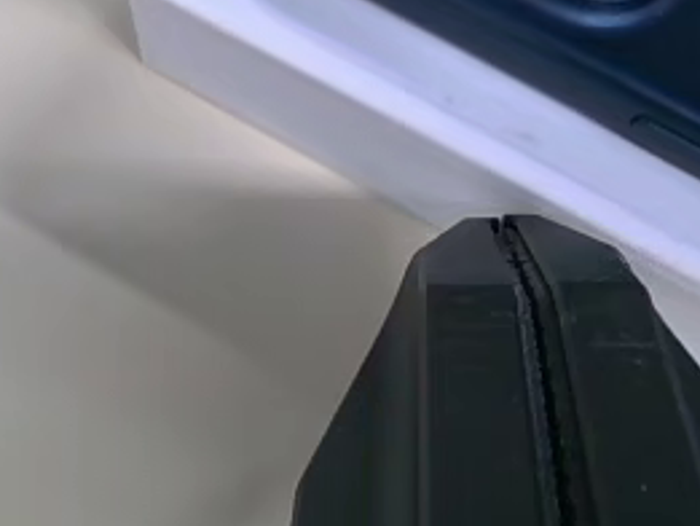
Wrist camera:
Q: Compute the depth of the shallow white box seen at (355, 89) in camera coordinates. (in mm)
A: 99 mm
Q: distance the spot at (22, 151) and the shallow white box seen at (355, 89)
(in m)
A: 0.035 m
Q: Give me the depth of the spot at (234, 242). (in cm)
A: 10.8 cm
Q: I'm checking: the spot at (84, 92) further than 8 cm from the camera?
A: yes
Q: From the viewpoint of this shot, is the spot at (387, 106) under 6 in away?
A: yes
